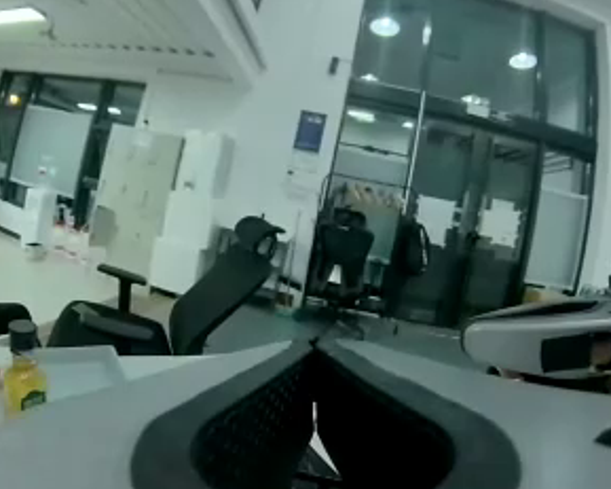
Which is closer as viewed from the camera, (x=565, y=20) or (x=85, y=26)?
(x=85, y=26)

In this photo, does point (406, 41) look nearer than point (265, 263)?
No

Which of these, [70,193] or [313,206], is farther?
[70,193]

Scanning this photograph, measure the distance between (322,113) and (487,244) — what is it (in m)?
2.494

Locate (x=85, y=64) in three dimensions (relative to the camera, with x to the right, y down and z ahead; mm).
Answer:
(-3103, -2380, 3459)

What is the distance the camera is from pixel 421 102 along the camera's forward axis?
11.182ft

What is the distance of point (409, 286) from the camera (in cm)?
363.4

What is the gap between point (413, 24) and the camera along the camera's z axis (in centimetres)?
334.9

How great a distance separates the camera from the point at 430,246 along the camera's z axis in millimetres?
3594

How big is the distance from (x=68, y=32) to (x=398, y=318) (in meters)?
5.311

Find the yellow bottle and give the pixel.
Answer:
(24, 373)

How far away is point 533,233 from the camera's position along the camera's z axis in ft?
11.576

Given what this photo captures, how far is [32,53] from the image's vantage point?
3.353m

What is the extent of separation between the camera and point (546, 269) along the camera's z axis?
11.690 feet

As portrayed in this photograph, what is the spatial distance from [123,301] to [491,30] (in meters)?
4.940

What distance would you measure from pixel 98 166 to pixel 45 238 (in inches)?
46.46

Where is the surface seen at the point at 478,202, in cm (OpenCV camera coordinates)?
(207.2, -45.2, 353.0)

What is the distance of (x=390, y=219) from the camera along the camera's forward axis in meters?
3.570
